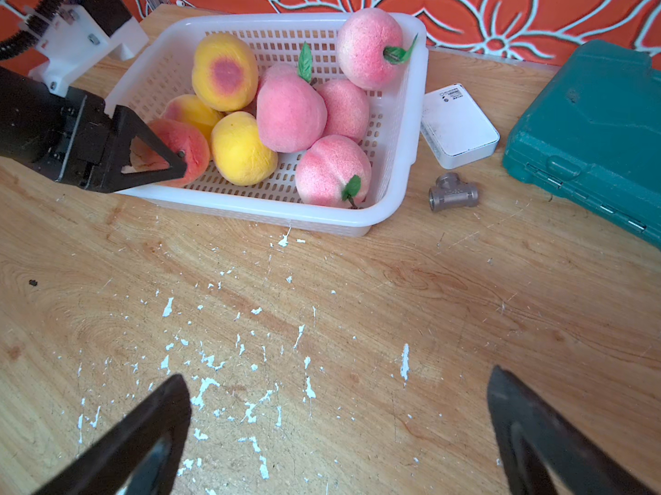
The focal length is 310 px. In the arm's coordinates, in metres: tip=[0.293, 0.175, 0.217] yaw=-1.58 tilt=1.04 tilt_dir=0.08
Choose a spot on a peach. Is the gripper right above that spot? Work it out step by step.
Peach: at (335, 159)
Going straight down, the gripper lands at: (373, 414)
Error right in the image: about -0.024 m
Error up in the image: about 0.198 m
Image right, in the arm's axes = (cos(yaw), sin(yaw)) = (cos(-1.58), sin(-1.58)) = (-0.009, -1.000)
Image up, in the arm's axes = (-sin(yaw), cos(yaw)) = (1.000, -0.009)
Move = error right * image right + error up * image up = -0.024 * (-0.009, -1.000) + 0.198 * (1.000, -0.009) = (0.198, 0.022) m
Target = tip + move = (0.293, 0.175) + (0.198, 0.022) = (0.491, 0.197) m
Length of the move = sqrt(0.198^2 + 0.022^2) = 0.199 m
Lined up (within 0.02 m)? 0.199 >= 0.02, so no
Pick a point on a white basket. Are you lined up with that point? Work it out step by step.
White basket: at (154, 79)
Going straight down, the gripper lands at: (373, 414)
Error right in the image: about -0.266 m
Error up in the image: about 0.347 m
Image right, in the arm's axes = (cos(yaw), sin(yaw)) = (cos(-1.58), sin(-1.58)) = (-0.009, -1.000)
Image up, in the arm's axes = (-sin(yaw), cos(yaw)) = (1.000, -0.009)
Move = error right * image right + error up * image up = -0.266 * (-0.009, -1.000) + 0.347 * (1.000, -0.009) = (0.349, 0.263) m
Target = tip + move = (0.293, 0.175) + (0.349, 0.263) = (0.642, 0.438) m
Length of the move = sqrt(0.349^2 + 0.263^2) = 0.437 m
Lined up (within 0.02 m)? 0.437 >= 0.02, so no
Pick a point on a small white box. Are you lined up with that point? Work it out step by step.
Small white box: at (460, 134)
Going straight down, the gripper lands at: (373, 414)
Error right in the image: about 0.117 m
Error up in the image: about 0.265 m
Image right, in the arm's axes = (cos(yaw), sin(yaw)) = (cos(-1.58), sin(-1.58)) = (-0.009, -1.000)
Image up, in the arm's axes = (-sin(yaw), cos(yaw)) = (1.000, -0.009)
Move = error right * image right + error up * image up = 0.117 * (-0.009, -1.000) + 0.265 * (1.000, -0.009) = (0.264, -0.119) m
Target = tip + move = (0.293, 0.175) + (0.264, -0.119) = (0.557, 0.056) m
Length of the move = sqrt(0.264^2 + (-0.119)^2) = 0.290 m
Lined up (within 0.02 m)? 0.290 >= 0.02, so no
